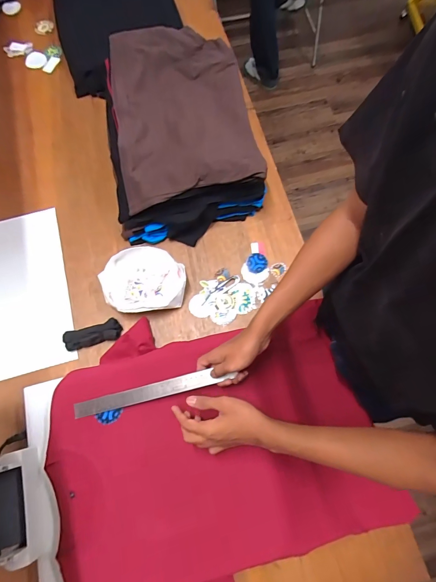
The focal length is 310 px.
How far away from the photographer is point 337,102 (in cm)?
203.3

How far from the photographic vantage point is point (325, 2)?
2125 mm

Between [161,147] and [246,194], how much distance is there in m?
0.234

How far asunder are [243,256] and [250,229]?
8.1cm

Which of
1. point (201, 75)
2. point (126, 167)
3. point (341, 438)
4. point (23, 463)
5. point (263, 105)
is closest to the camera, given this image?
point (341, 438)

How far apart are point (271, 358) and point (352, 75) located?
7.431 feet

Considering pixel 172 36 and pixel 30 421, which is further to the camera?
pixel 172 36

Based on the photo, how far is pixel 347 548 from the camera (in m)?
0.609

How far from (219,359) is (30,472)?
0.420 m

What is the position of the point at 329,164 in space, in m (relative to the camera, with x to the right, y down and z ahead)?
(0.669, -0.745, 1.855)

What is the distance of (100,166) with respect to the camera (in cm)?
93.9

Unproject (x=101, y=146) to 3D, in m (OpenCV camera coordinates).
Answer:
(-0.330, -0.411, 0.950)

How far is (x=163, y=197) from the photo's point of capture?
2.374 feet

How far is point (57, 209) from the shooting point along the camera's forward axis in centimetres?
88.3

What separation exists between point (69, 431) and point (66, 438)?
0.013 meters

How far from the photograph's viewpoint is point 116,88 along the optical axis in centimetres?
85.0

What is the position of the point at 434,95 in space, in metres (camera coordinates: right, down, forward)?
(0.180, -0.161, 0.256)

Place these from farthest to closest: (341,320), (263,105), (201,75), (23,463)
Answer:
(263,105), (201,75), (23,463), (341,320)

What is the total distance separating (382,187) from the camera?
347 millimetres

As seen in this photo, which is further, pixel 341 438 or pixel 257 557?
pixel 257 557

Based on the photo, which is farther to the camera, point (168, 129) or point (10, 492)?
point (168, 129)

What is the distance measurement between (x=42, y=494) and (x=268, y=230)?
0.754m

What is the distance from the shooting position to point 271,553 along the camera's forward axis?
542mm
